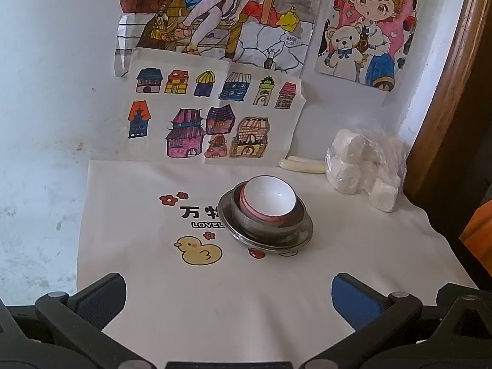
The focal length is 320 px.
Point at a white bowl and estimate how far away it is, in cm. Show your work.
Pixel: (268, 196)
Edges: (248, 180), (288, 213)
Apparent size = √((288 − 248)² + (213 − 180)²) = 52 px
Actual size ≈ 8.6 cm
Distance from the camera = focal length × actual size ÷ apparent size = 320 × 8.6 ÷ 52 = 52.9 cm
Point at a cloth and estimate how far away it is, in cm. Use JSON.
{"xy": [240, 306], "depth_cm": 40.9}
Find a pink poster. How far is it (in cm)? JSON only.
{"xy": [370, 23], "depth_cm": 57.4}
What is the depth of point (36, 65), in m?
0.46
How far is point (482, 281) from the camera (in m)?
0.70
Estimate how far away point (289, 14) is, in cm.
53.2
